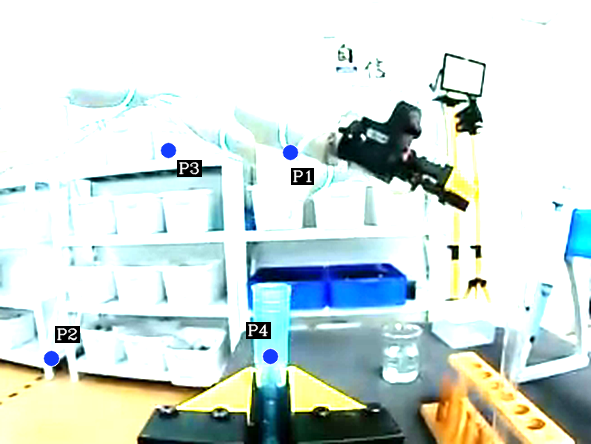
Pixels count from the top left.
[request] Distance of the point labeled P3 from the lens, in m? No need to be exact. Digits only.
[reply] 2.1
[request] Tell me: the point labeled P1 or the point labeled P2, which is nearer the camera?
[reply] point labeled P1
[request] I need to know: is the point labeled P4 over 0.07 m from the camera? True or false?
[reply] true
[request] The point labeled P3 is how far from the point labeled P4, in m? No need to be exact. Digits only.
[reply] 2.1
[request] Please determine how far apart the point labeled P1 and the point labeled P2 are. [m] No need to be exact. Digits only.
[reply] 2.5
